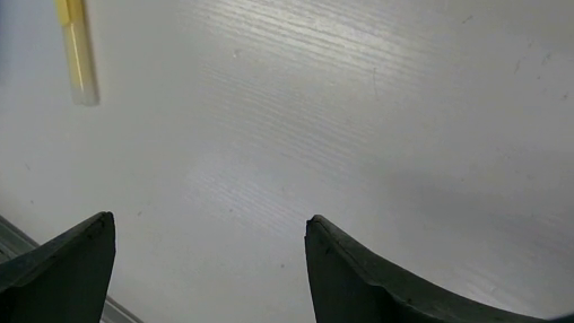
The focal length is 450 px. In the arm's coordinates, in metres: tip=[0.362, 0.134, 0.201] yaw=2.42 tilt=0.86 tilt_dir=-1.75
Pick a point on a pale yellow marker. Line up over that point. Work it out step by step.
Pale yellow marker: at (76, 40)
Going straight down, the gripper lands at: (355, 156)
Error right in the image ≈ -0.253 m
Error up in the image ≈ 0.091 m
Image right, in the arm's axes = (cos(yaw), sin(yaw)) = (cos(2.42), sin(2.42)) = (-0.751, 0.661)
Image up, in the arm's axes = (-sin(yaw), cos(yaw)) = (-0.661, -0.751)
Move = error right × image right + error up × image up = -0.253 × (-0.751, 0.661) + 0.091 × (-0.661, -0.751) = (0.130, -0.236) m
Goal = tip + move = (0.362, 0.134) + (0.130, -0.236) = (0.492, -0.102) m
Distance to move = √(0.130² + (-0.236)²) = 0.269 m
Already lined up (within 0.02 m)? 0.269 ≥ 0.02, so no
